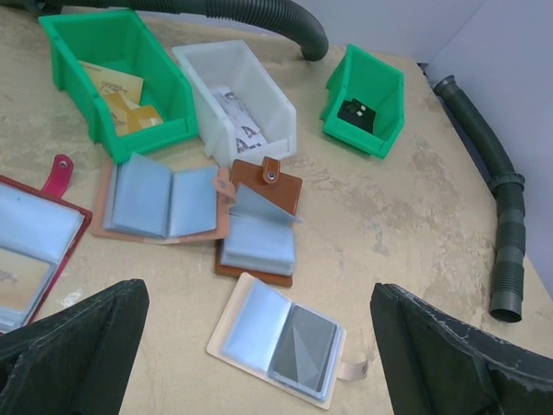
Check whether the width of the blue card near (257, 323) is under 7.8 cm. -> Yep
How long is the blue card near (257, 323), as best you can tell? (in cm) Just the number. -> 9.1
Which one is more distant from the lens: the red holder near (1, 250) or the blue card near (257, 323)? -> blue card
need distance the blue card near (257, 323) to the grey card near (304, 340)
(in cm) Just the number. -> 6.0
